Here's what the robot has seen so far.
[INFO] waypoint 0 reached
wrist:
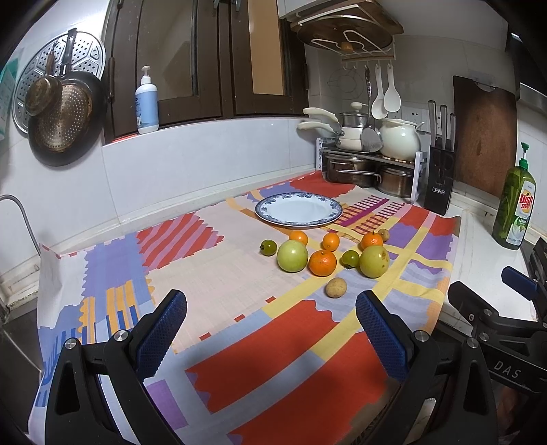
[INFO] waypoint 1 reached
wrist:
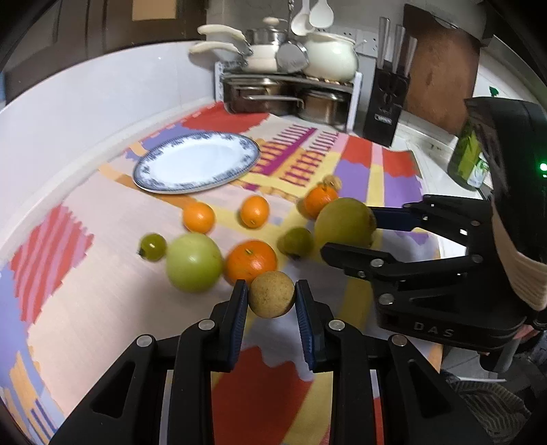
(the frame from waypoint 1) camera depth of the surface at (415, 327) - 7.1 centimeters
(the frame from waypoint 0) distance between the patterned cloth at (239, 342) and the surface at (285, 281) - 12.1 centimeters
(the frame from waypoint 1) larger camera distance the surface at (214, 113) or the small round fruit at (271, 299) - the surface at (214, 113)
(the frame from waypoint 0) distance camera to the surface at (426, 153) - 53.3 centimeters
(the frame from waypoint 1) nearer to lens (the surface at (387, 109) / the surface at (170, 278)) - the surface at (170, 278)
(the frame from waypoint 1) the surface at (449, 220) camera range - 10.9 centimeters
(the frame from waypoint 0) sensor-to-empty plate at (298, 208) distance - 54.3 centimeters
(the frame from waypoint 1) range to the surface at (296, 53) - 36.1 centimeters
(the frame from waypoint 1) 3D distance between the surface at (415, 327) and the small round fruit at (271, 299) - 7.5 centimeters
